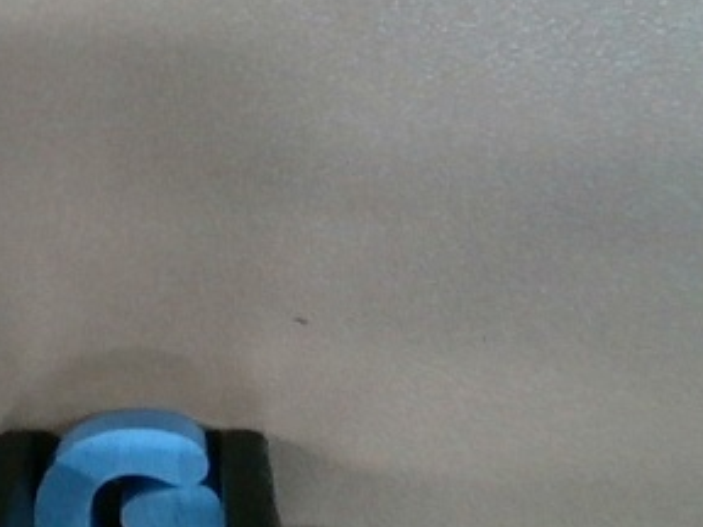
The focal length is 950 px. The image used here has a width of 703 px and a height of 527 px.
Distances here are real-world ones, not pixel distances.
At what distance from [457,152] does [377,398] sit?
0.140 ft

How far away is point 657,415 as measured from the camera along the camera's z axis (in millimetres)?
171

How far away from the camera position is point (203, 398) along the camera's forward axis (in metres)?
0.158

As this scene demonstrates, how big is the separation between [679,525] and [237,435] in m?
0.077

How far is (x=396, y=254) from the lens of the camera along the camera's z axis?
0.513 ft

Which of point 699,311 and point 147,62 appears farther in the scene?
point 699,311

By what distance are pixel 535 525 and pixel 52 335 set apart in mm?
87

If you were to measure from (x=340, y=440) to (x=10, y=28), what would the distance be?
8.6 centimetres

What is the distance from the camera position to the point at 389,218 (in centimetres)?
15.5

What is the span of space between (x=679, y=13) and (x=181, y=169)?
81 mm

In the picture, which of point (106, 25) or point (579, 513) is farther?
point (579, 513)

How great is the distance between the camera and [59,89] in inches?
5.56

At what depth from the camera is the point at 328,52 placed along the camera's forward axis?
0.146 meters

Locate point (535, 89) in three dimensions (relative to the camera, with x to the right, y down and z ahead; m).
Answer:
(0.028, -0.028, 0.153)

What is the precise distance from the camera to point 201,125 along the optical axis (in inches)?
5.75

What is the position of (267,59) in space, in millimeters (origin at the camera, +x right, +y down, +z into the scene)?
(-13, -32, 145)

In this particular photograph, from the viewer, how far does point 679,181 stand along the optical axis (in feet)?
0.526

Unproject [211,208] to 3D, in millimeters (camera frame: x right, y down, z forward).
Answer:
(-22, -9, 150)

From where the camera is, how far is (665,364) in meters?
0.168
